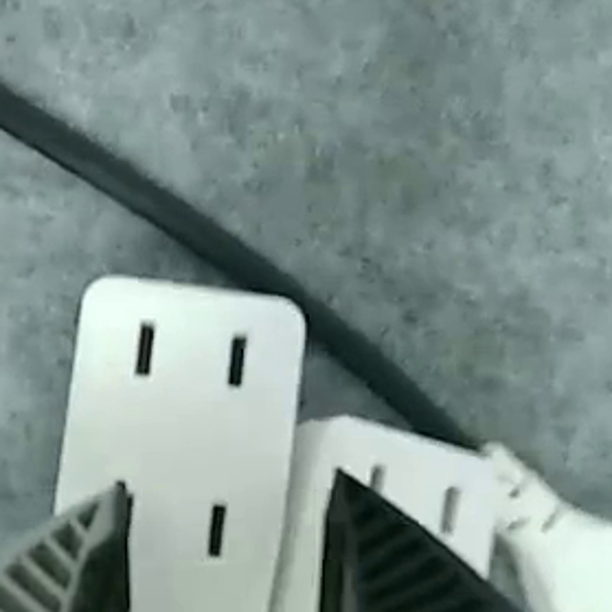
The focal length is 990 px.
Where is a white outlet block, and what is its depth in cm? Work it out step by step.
Location: (187, 371)
Edges: (59, 488), (280, 517)
Size in pixels = √((280 − 59)² + (517 − 488)²) = 223 px
Actual size ≈ 3.0 cm
Depth = focal length × actual size / size in pixels = 990 × 3.0 / 223 = 13.3 cm
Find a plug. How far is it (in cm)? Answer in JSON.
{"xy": [597, 584], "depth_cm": 16.1}
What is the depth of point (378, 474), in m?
0.143
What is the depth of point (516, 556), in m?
0.169
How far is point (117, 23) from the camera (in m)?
0.150
